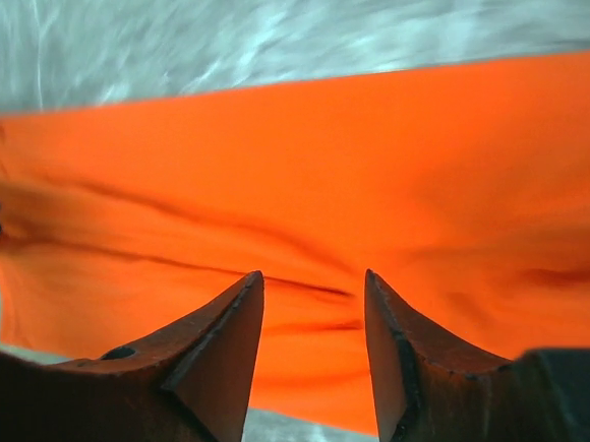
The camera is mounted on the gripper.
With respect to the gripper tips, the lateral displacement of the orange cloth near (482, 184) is eight centimetres right.
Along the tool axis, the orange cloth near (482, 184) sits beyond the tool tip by six centimetres.
